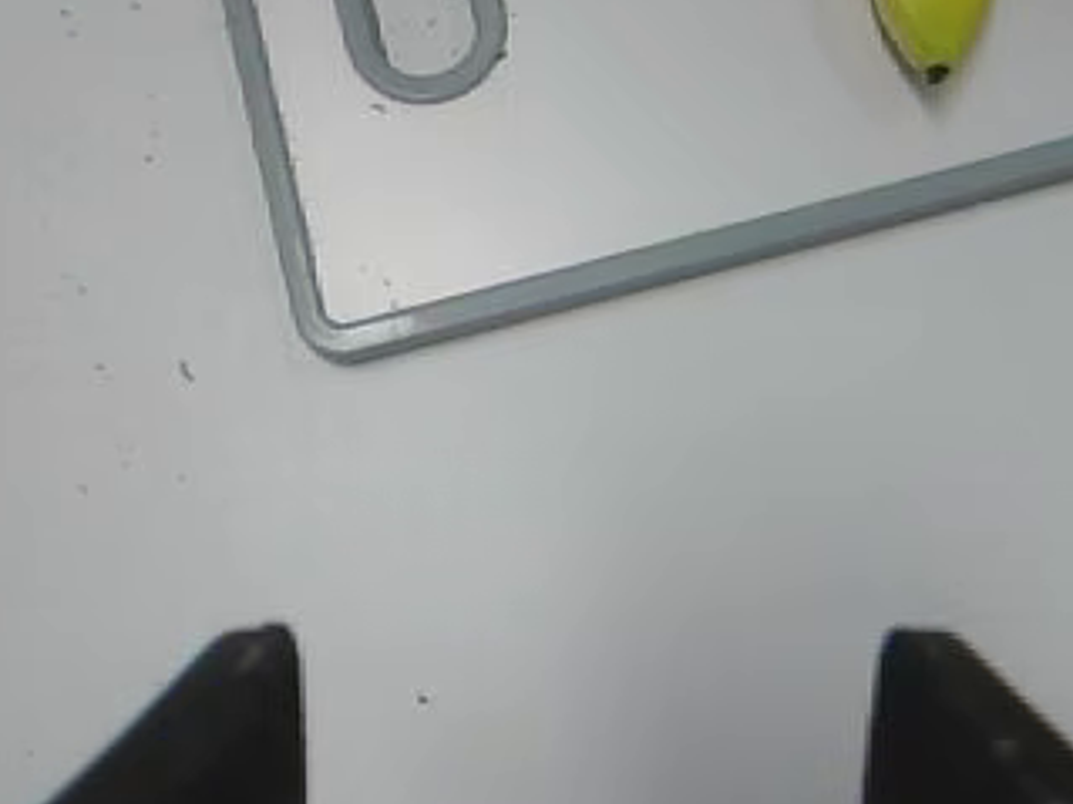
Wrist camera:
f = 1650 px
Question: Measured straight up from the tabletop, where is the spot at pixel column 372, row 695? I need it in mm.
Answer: 0 mm

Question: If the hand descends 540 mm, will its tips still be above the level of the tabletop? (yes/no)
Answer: No

